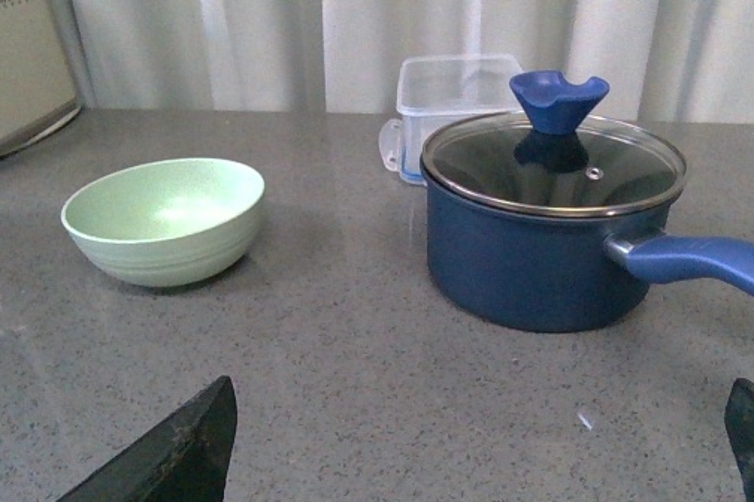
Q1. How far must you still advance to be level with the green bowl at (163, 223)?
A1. 34.9 centimetres in the pointing direction.

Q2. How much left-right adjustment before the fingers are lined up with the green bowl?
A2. I'd say 21.6 centimetres left.

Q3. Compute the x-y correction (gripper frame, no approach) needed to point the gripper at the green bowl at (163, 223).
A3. The gripper should go 21.6 centimetres left and 14.3 centimetres down.

